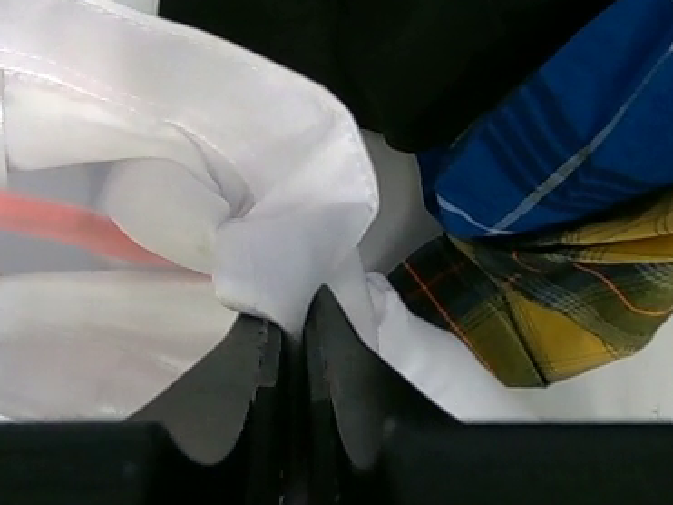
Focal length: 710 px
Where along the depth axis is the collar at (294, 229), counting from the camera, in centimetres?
13.9cm

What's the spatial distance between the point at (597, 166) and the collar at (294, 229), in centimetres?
10.9cm

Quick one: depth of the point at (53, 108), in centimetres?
16.4cm

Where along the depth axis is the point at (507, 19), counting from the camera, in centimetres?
23.0cm

